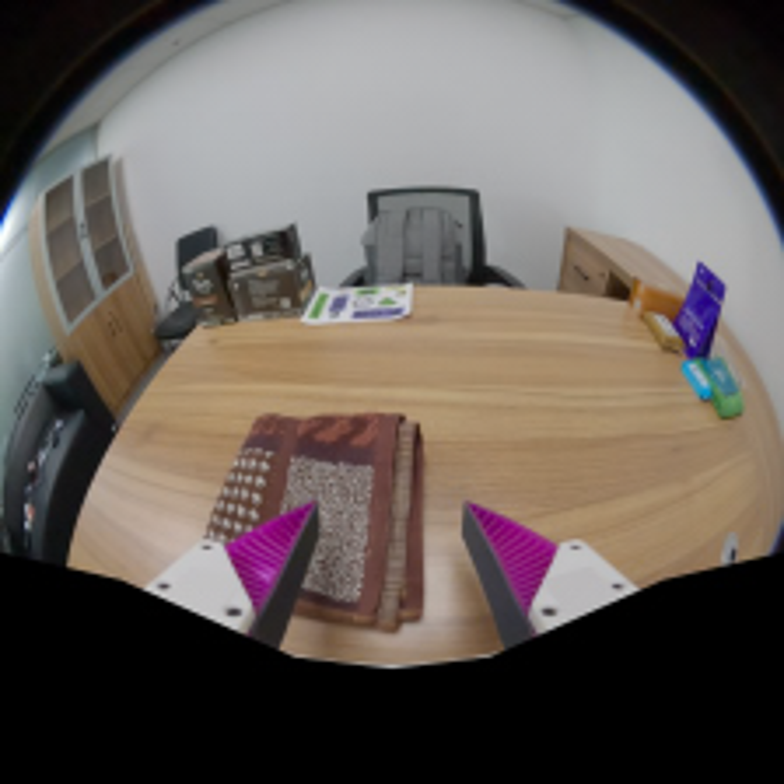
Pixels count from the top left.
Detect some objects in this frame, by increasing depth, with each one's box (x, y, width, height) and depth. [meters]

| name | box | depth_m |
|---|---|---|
| brown folded cloth | [206, 413, 218, 217] | 0.242 |
| dark cardboard box | [224, 224, 77, 49] | 0.448 |
| dark cardboard box | [182, 248, 56, 78] | 0.470 |
| dark cardboard box | [228, 256, 87, 62] | 0.494 |
| white green paper | [301, 284, 112, 42] | 0.550 |
| gray backpack | [360, 206, 106, 78] | 0.877 |
| wooden cabinet | [556, 228, 126, 73] | 0.888 |
| black office chair | [343, 186, 182, 101] | 0.935 |
| black office chair | [154, 228, 63, 122] | 1.440 |

